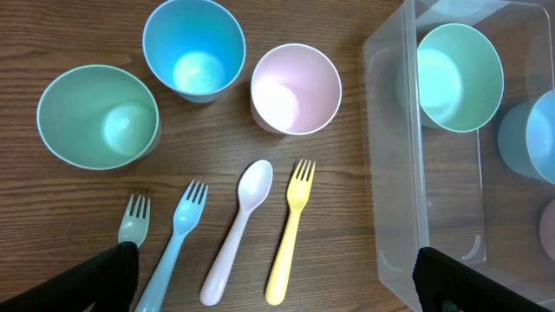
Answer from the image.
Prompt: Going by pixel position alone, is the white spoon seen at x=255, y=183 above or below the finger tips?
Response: above

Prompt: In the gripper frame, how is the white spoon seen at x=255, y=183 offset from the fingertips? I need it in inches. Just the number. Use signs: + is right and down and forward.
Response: [-1.0, 3.3, 7.2]

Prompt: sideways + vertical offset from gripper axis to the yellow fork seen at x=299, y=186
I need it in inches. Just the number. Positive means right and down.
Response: [0.9, 3.7]

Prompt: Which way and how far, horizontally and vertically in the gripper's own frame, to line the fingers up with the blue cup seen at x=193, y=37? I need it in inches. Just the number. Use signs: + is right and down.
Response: [-3.2, -2.2]

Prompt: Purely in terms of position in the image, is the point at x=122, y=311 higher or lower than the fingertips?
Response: lower

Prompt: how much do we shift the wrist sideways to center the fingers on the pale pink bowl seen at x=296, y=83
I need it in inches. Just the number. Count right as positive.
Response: 0.7

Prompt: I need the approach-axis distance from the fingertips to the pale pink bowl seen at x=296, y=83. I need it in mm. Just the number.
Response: 223

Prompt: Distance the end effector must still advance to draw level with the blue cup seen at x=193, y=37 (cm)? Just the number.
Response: 21.7

